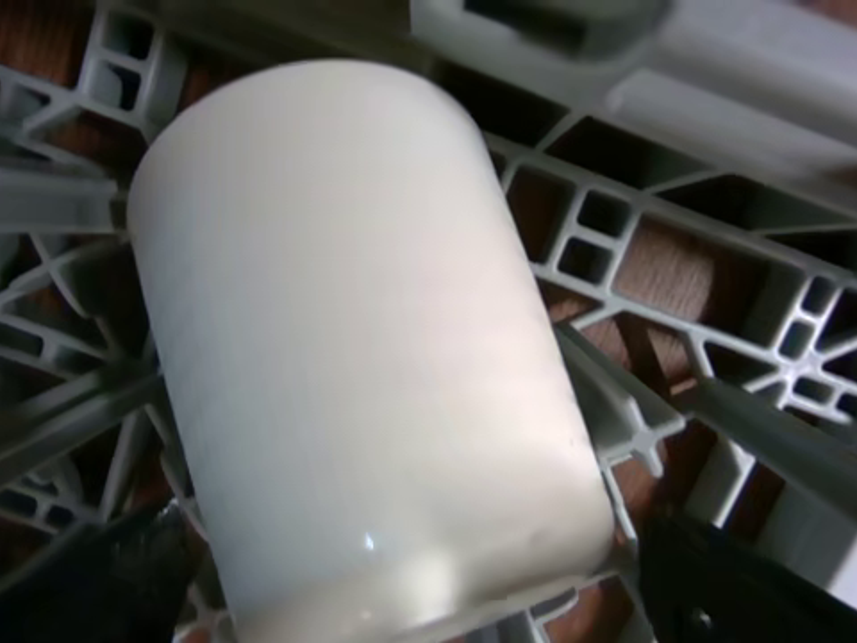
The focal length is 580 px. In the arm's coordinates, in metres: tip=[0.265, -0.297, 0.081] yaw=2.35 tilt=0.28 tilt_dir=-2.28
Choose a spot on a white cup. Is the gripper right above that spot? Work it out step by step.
White cup: pixel (395, 474)
Going straight down, the gripper lands at: (414, 533)
Offset right in the image ≈ -0.002 m
Offset up in the image ≈ 0.016 m
Image right, in the arm's axes = (cos(yaw), sin(yaw)) = (cos(2.35), sin(2.35)) = (-0.703, 0.711)
Image up, in the arm's axes = (-sin(yaw), cos(yaw)) = (-0.711, -0.703)
Move = offset right × image right + offset up × image up = -0.002 × (-0.703, 0.711) + 0.016 × (-0.711, -0.703) = (-0.010, -0.013) m
Target = tip + move = (0.265, -0.297) + (-0.010, -0.013) = (0.255, -0.310) m
Distance to move = √((-0.010)² + (-0.013)²) = 0.016 m
Lined up (within 0.02 m)? 0.016 < 0.02, so yes
